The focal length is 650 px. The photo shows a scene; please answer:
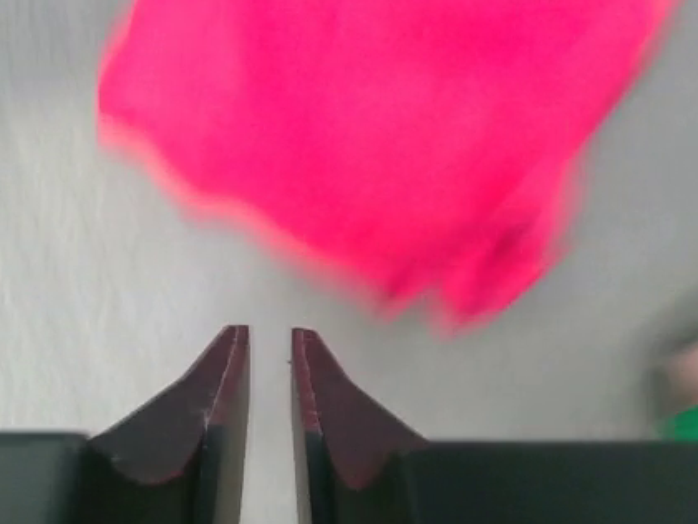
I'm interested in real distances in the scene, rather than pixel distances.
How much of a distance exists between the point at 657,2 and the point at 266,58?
16.3cm

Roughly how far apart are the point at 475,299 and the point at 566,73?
9.2 cm

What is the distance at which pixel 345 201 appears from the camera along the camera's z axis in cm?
23.2

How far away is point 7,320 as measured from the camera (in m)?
0.271

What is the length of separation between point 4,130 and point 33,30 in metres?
0.045

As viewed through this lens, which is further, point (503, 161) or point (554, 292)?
point (554, 292)

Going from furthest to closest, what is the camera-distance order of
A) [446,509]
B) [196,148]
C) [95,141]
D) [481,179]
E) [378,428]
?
[95,141], [196,148], [481,179], [378,428], [446,509]

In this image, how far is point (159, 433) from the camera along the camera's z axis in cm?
8.3

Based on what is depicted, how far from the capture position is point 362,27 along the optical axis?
0.742 feet

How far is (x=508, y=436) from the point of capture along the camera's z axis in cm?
28.7

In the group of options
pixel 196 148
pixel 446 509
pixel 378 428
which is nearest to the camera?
pixel 446 509

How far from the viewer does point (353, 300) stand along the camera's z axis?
11.04 inches

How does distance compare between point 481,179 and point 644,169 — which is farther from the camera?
point 644,169

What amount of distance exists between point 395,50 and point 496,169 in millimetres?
54

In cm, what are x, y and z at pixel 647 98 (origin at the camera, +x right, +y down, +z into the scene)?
(12.4, -6.8, 28.4)

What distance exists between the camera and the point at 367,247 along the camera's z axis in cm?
24.1

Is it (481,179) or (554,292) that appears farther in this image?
(554,292)

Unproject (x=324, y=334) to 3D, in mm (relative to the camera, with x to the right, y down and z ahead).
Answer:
(-11, 31, 280)

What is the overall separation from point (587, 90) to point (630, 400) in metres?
0.132

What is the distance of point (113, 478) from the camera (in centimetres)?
4.1

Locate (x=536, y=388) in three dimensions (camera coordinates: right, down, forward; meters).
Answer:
(0.079, 0.054, 0.287)

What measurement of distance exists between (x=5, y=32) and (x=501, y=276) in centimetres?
22.9

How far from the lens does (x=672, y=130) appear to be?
0.286m
